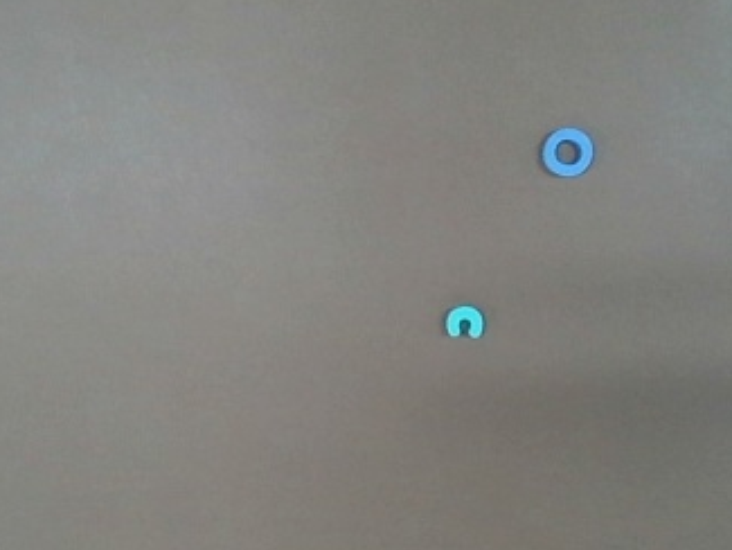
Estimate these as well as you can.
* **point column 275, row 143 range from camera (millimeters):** 612
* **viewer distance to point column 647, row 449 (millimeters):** 633
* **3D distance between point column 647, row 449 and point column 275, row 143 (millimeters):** 343
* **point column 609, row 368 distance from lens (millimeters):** 628
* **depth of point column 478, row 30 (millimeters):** 606
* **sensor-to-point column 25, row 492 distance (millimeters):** 632
